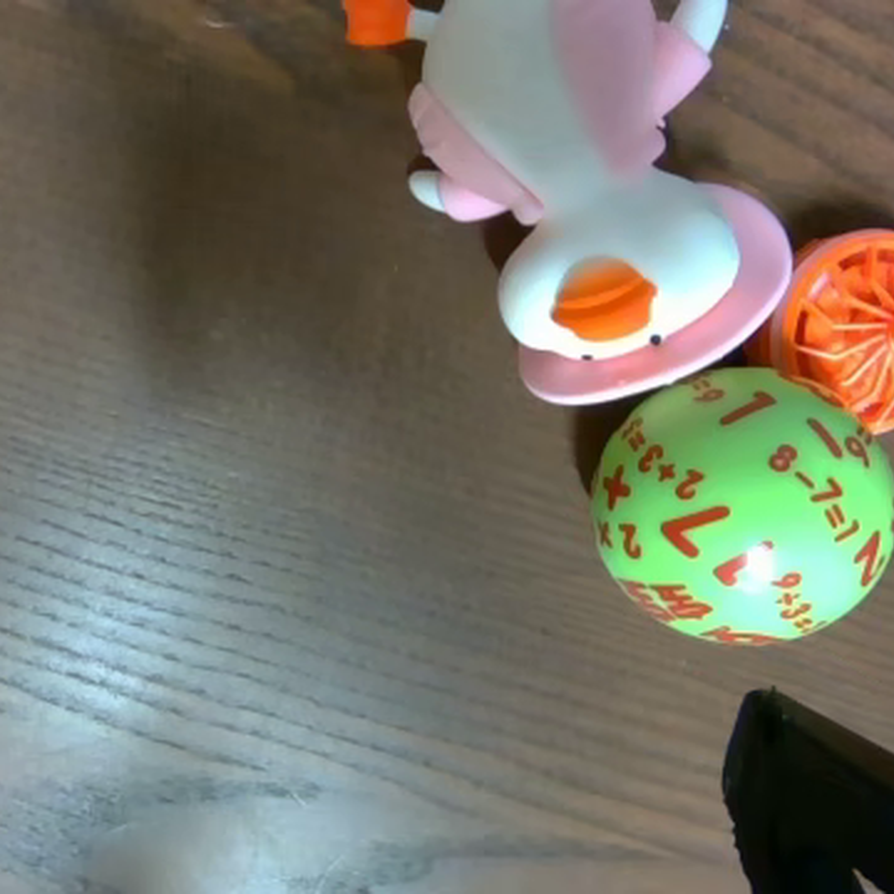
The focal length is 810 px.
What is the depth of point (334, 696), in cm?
22.8
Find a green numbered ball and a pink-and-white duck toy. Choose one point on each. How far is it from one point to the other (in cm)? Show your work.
Green numbered ball: pixel (741, 487), depth ≈ 16.6 cm
Pink-and-white duck toy: pixel (649, 269), depth ≈ 16.7 cm
Offset across the image ≈ 4.9 cm
Depth offset = 16.7 − 16.6 = 0.1 cm
Total distance = √(offset across the image² + depth offset²) = √(4.9² + 0.1²) = 4.9 cm
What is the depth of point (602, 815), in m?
0.24
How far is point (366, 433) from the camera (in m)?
0.22
